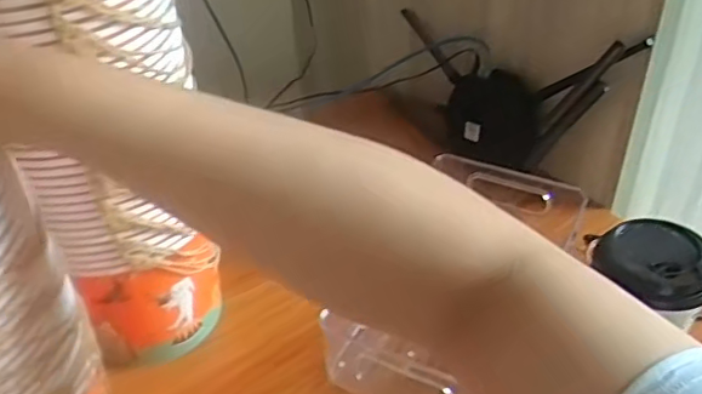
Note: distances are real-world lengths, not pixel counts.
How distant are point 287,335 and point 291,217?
317 mm

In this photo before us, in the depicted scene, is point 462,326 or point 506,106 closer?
point 462,326

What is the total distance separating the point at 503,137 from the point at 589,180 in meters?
0.128

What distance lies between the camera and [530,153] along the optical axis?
0.724 m

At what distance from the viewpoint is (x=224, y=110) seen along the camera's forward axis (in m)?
0.336

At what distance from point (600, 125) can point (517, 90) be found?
3.81 inches

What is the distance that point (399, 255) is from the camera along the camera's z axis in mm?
320

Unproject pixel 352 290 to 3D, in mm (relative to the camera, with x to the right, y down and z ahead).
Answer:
(1, 45, 334)

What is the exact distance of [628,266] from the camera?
517mm

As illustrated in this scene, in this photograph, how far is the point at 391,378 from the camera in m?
0.558

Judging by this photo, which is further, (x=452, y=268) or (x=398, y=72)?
(x=398, y=72)

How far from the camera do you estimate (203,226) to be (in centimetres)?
34.0

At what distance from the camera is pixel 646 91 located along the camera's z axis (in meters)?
0.660

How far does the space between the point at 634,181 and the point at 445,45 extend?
0.865ft

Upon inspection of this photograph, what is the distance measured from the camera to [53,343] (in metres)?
0.385

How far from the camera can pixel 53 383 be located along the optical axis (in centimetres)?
38.7

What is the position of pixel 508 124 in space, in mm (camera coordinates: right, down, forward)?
(167, -77, 736)

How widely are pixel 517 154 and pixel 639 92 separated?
0.133 m

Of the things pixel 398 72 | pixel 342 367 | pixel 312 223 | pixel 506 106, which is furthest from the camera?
pixel 398 72

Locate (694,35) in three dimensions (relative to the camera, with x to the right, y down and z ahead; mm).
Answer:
(325, -153, 664)

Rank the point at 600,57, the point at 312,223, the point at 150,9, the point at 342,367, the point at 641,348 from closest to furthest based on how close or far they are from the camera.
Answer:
the point at 641,348 < the point at 312,223 < the point at 150,9 < the point at 342,367 < the point at 600,57

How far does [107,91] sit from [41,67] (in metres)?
0.038

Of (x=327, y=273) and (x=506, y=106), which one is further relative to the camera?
(x=506, y=106)
